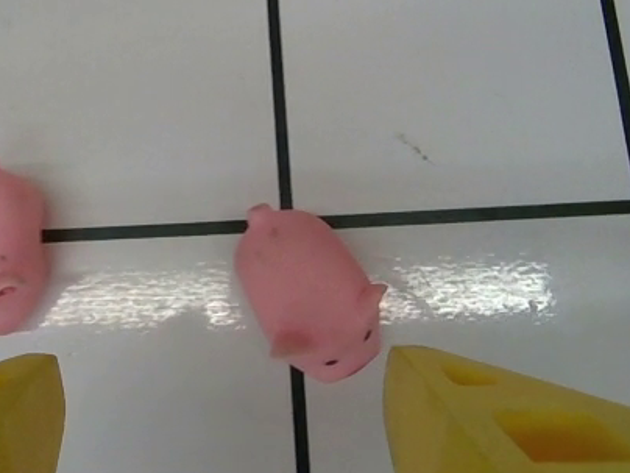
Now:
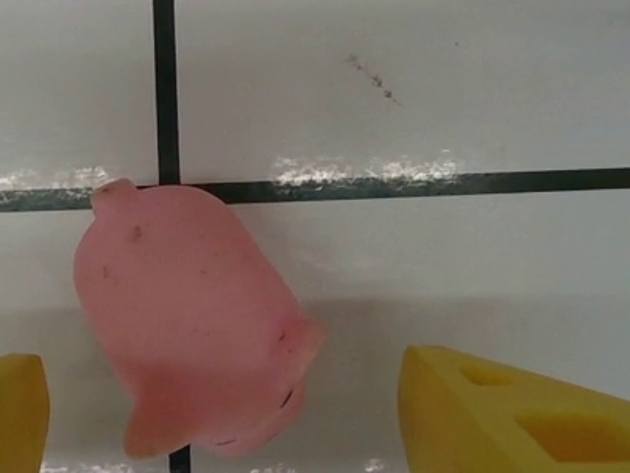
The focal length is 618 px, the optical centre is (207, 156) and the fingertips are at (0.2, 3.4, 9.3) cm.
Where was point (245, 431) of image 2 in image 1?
[342, 351]
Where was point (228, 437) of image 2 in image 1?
[333, 357]
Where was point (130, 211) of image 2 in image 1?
[270, 220]
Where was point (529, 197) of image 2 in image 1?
[527, 222]
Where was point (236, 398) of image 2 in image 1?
[336, 329]
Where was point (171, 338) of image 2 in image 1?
[296, 291]
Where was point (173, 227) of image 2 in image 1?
[295, 229]
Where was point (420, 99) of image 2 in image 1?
[446, 160]
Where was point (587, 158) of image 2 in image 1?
[565, 195]
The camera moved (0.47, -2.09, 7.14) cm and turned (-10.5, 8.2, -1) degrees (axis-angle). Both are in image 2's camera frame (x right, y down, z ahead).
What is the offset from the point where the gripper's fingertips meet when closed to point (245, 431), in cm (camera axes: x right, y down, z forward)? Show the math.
Match in image 1: (342, 351)
Lens distortion: small
Corrected for the turn = (342, 351) rotated by (10.5, -8.2, 1) degrees = (246, 231)
Shift in y = 231 − 431 = -200 px
Pixels from centre = 231 − 156 = 75 px
Depth = (focal length × move down − pixels from centre × move ahead) ÷ shift = (618 × (-2.09) − 75 × 7.14) ÷ (-200) = (-1291.62 − 535.5) ÷ (-200) = -1827.12 ÷ (-200) = 9.1 cm
Right of the camera = (x − centre x) × depth ÷ focal length = (245 − 207) × 9.1 ÷ 618 = 0.6 cm
Down from the camera = (y − centre y) × depth ÷ focal length = (431 − 156) × 9.1 ÷ 618 = 4.0 cm
Offset = (right, down, depth) − fingertips = (0.6, 4.0, 9.1) − (0.2, 3.4, 9.3) = (0.4, 0.6, -0.2) cm
Between the fingers? yes
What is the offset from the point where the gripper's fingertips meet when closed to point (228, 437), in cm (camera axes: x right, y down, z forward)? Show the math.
Match in image 1: (333, 357)
Lens distortion: small
Corrected for the turn = (333, 357) rotated by (10.5, -8.2, 1) degrees = (237, 236)
Shift in y = 236 − 437 = -201 px
Pixels from centre = 236 − 156 = 80 px
Depth = (focal length × move down − pixels from centre × move ahead) ÷ shift = (618 × (-2.09) − 80 × 7.14) ÷ (-201) = (-1291.62 − 571.2) ÷ (-201) = -1862.82 ÷ (-201) = 9.3 cm
Right of the camera = (x − centre x) × depth ÷ focal length = (228 − 207) × 9.3 ÷ 618 = 0.3 cm
Down from the camera = (y − centre y) × depth ÷ focal length = (437 − 156) × 9.3 ÷ 618 = 4.2 cm
Offset = (right, down, depth) − fingertips = (0.3, 4.2, 9.3) − (0.2, 3.4, 9.3) = (0.1, 0.8, 0.0) cm
Between the fingers? yes
